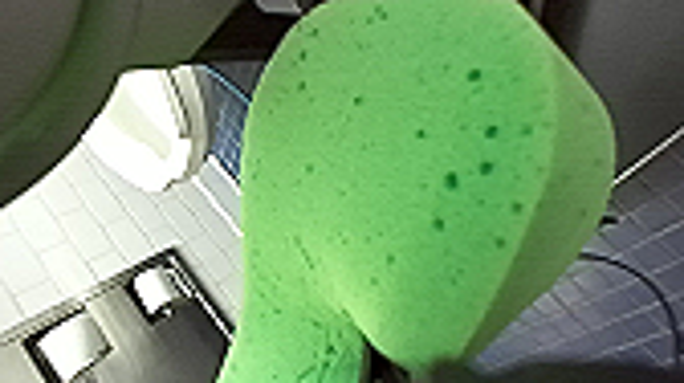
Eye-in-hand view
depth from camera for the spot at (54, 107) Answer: 2.8 in
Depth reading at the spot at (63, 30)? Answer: 2.7 in
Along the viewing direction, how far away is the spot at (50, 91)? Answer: 2.8 in
